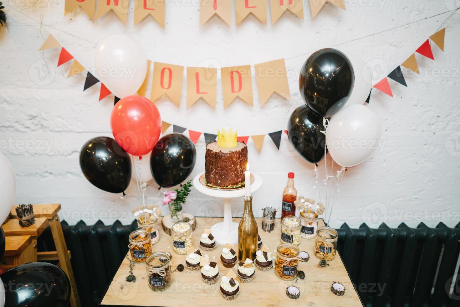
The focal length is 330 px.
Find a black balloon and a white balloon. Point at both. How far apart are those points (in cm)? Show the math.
Black balloon: pixel (326, 81), depth ≈ 129.2 cm
White balloon: pixel (121, 64), depth ≈ 143.9 cm
Offset in the image plane ≈ 85.0 cm
Depth offset = 143.9 − 129.2 = 14.7 cm
Total distance = √(offset in the image plane² + depth offset²) = √(85.0² + 14.7²) = 86.3 cm
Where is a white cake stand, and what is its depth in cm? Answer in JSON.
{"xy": [227, 225], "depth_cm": 154.1}
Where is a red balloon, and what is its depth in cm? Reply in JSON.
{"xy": [135, 124], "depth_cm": 139.5}
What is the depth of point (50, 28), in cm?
164.2
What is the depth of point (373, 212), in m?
1.913
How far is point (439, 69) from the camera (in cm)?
166.2
